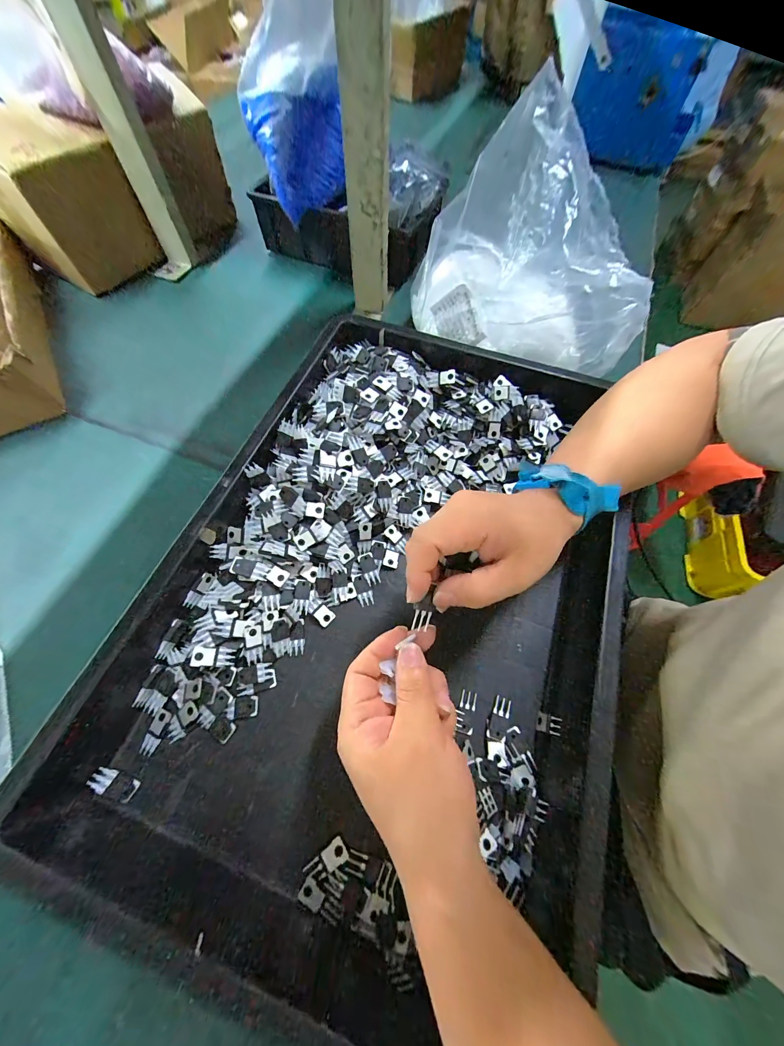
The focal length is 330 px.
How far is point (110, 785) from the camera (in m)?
0.26
